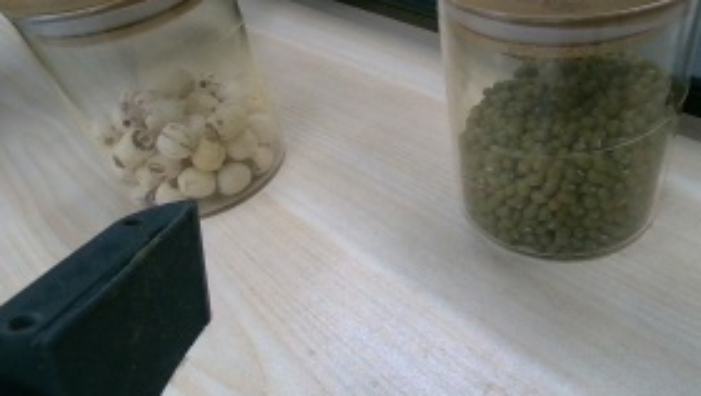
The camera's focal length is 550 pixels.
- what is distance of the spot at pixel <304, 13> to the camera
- I'd say 11.3 in.
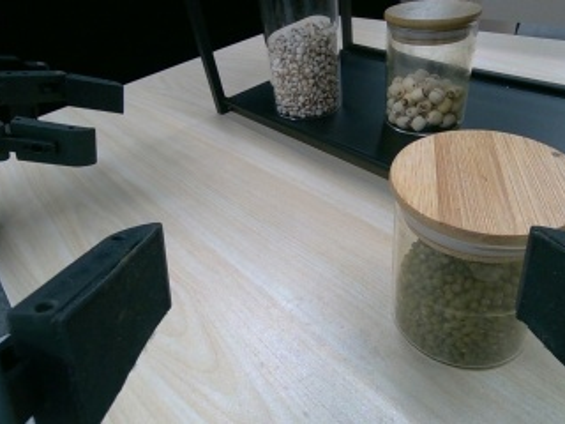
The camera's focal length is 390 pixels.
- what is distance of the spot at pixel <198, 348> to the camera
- I'd say 6.9 in.
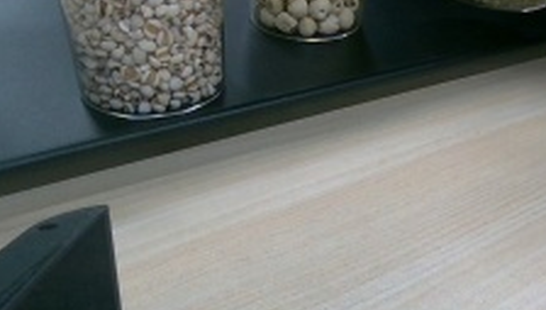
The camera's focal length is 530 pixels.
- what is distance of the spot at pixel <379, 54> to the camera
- I'd say 12.1 in.
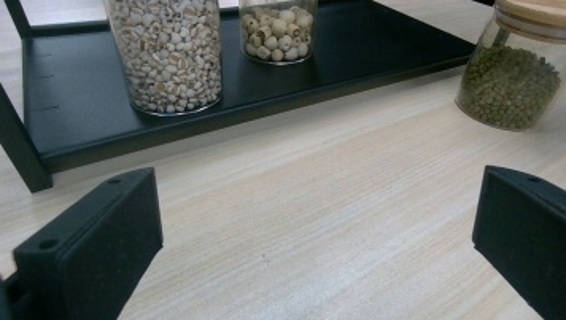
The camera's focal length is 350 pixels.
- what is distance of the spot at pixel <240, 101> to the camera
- I'd say 10.2 in.
